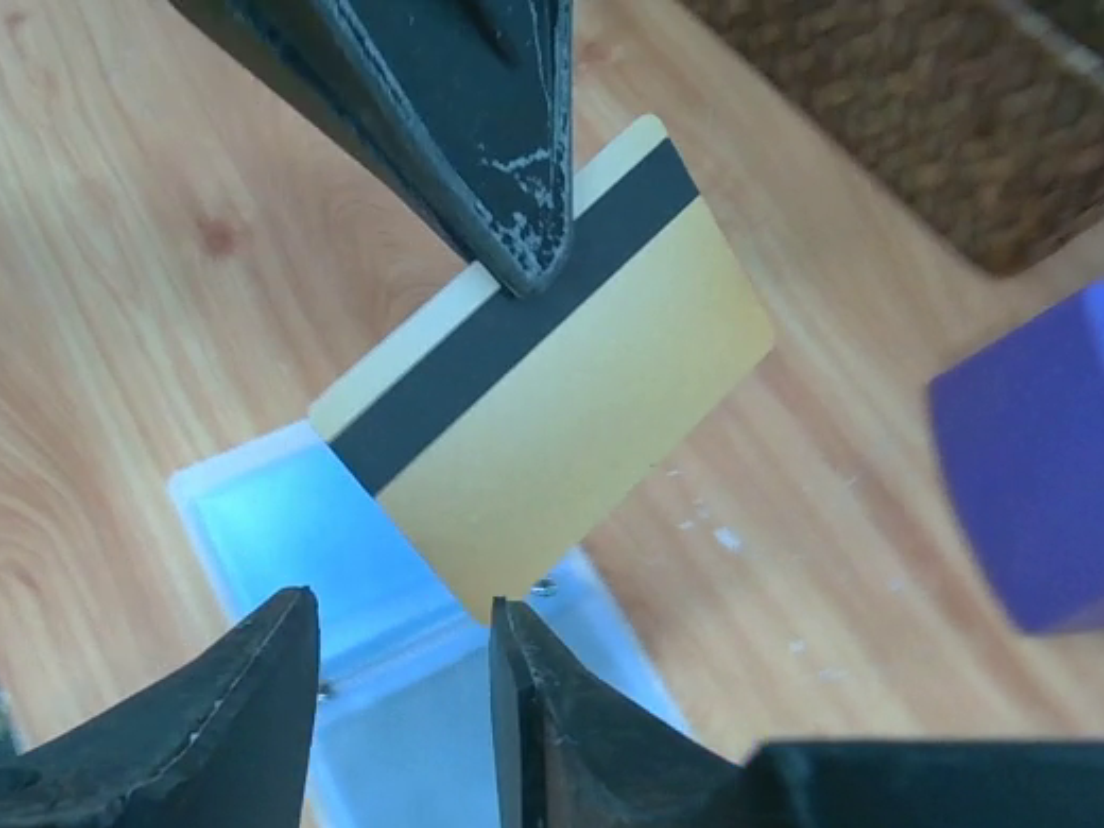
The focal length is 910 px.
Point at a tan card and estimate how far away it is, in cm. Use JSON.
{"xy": [504, 415], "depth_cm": 15.7}
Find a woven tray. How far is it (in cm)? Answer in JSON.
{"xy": [1018, 107], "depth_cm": 29.6}
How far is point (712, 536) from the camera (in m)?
0.29
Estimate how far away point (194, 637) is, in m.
0.26
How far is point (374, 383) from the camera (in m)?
0.15
